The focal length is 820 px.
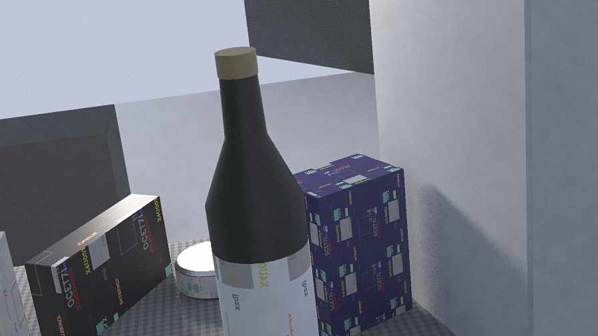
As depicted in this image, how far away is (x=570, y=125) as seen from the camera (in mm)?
564

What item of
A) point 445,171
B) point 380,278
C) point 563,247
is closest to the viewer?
point 563,247

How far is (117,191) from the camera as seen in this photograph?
2.888 m

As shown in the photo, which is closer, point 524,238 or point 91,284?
point 524,238

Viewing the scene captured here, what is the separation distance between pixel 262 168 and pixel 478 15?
197 mm

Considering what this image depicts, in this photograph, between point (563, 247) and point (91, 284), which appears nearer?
point (563, 247)

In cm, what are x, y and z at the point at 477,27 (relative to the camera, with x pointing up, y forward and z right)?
(10.6, 61.6, 13.4)

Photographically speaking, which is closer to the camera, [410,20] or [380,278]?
[410,20]

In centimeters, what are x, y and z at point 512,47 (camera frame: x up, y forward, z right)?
(8.6, 57.9, 15.1)

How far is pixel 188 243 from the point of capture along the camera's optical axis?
1.021 m

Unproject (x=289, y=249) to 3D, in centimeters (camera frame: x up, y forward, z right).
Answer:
(-6.1, 60.9, -0.7)

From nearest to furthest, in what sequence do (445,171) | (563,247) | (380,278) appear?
(563,247)
(445,171)
(380,278)

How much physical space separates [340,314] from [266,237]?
0.637 ft

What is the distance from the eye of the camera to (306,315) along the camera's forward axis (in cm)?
63.6

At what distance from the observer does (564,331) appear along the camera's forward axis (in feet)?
2.032

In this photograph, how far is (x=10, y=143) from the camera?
2798mm

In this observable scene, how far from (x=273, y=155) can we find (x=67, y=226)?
2.418 meters

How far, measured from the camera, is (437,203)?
73.8cm

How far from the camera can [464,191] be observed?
2.254 feet

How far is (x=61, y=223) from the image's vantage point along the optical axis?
2872 mm

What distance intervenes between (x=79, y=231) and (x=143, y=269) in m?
0.090

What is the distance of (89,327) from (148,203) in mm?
153

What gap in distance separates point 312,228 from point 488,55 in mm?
227
